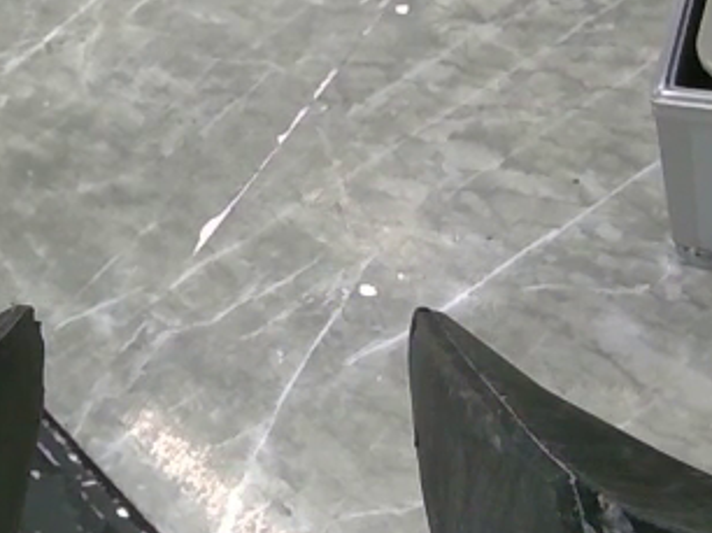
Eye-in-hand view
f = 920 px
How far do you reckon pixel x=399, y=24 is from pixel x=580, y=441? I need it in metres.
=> Close to 0.368 m.
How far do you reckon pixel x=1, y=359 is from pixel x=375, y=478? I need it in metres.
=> Close to 0.256 m.
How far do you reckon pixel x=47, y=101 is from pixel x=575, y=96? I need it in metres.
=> Close to 0.289 m.
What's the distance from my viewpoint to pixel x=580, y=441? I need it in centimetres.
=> Pixel x=580, y=441 sits about 9.4 cm away.
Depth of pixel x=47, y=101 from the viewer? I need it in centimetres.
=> About 50.2 cm.
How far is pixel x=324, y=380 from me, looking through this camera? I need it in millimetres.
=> That's 383 mm.
